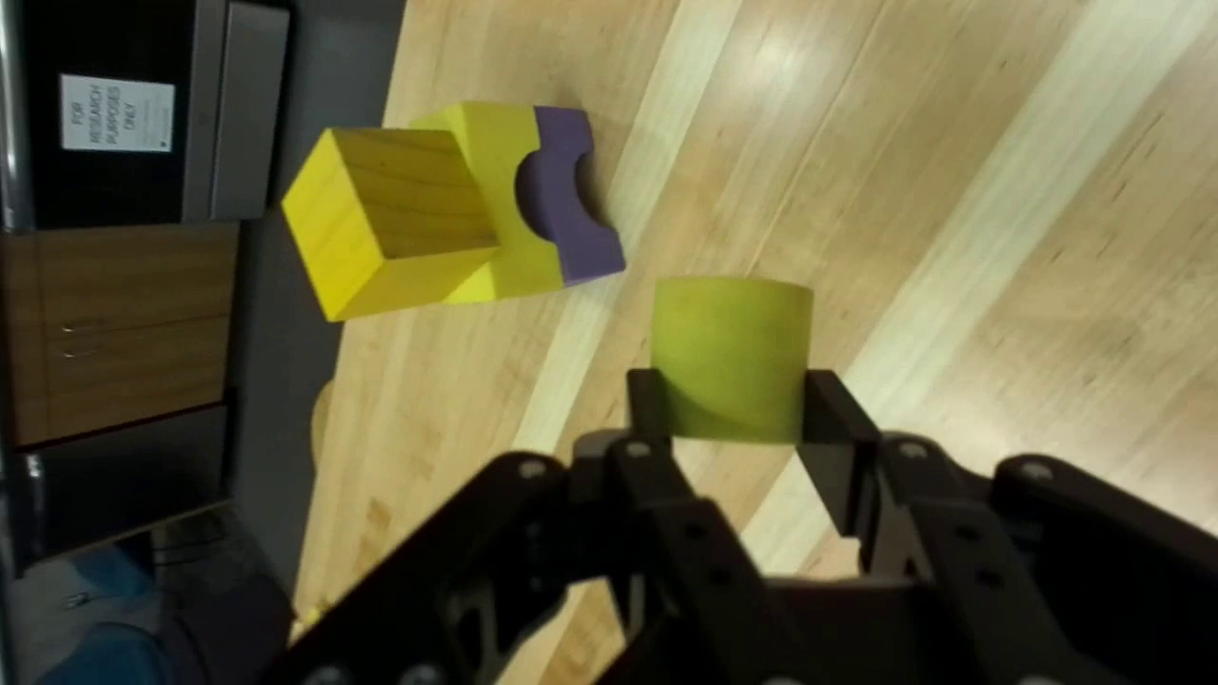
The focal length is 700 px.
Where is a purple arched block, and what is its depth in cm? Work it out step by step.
Location: (585, 241)
Opposite edges: (538, 106), (584, 281)
Size in pixels = √((584 - 538)² + (281 - 106)²) = 181 px
Physical size ≈ 7.6 cm
Distance = focal length × physical size / size in pixels = 700 × 7.6 / 181 = 29.4 cm
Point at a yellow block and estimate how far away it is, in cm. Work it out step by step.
Location: (729, 322)
Opposite edges: (722, 440), (735, 278)
Size in pixels = √((735 - 722)² + (440 - 278)²) = 163 px
Physical size ≈ 3.7 cm
Distance = focal length × physical size / size in pixels = 700 × 3.7 / 163 = 15.9 cm
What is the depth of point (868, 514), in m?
0.133
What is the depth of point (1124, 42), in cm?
19.1
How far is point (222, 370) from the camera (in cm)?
302.9
